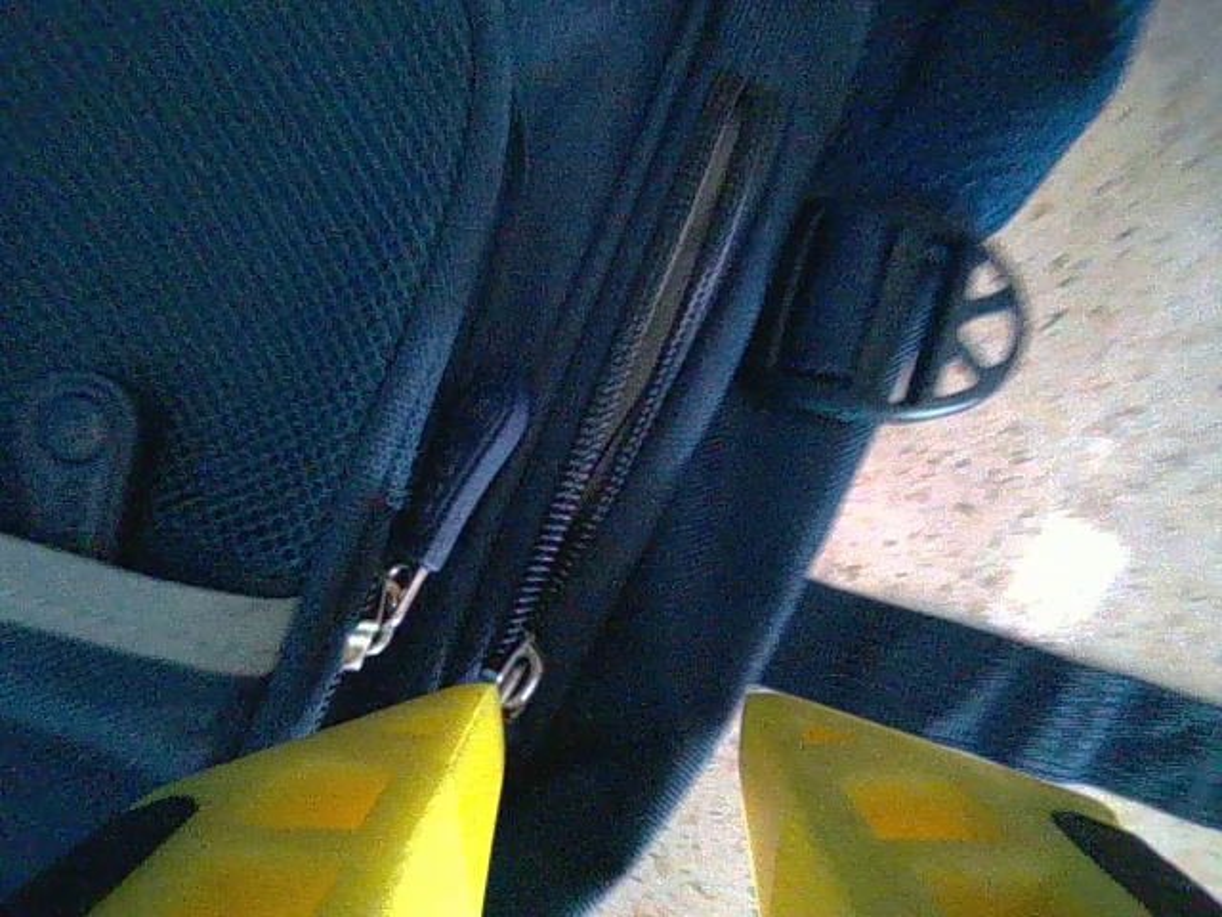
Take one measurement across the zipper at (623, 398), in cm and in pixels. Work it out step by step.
Real span ~ 1.0 cm
Edges: (595, 387), (659, 412)
Span in pixels = sqrt((659 - 595)**2 + (412 - 387)**2) = 69 px
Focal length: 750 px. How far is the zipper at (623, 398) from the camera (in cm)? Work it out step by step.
Distance = focal length * real span / span in pixels = 750 * 1.0 / 69 = 10.9 cm
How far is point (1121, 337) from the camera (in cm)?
14.9
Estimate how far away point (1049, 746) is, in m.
0.147
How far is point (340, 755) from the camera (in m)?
0.072
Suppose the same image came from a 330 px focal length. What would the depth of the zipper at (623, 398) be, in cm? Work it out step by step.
Distance = focal length * real span / span in pixels = 330 * 1.0 / 69 = 4.8 cm
